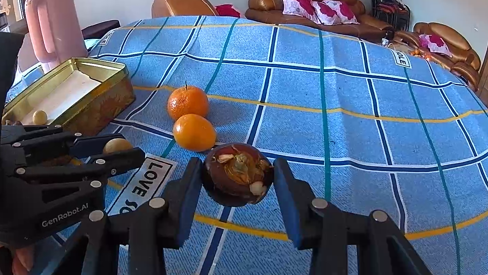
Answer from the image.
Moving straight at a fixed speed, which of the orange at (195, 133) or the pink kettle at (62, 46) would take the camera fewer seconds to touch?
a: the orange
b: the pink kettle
a: the orange
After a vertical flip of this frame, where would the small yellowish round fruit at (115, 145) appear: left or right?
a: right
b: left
b: left
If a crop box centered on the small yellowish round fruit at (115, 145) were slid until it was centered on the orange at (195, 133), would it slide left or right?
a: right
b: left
a: right
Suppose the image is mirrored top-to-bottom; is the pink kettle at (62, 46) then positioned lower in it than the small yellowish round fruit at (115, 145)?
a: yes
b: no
a: yes
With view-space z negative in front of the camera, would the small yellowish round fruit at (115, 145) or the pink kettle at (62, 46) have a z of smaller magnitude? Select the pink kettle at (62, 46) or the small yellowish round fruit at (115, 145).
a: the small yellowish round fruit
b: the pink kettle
a: the small yellowish round fruit
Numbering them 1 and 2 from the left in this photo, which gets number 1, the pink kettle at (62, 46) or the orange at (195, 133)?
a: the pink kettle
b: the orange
a: the pink kettle
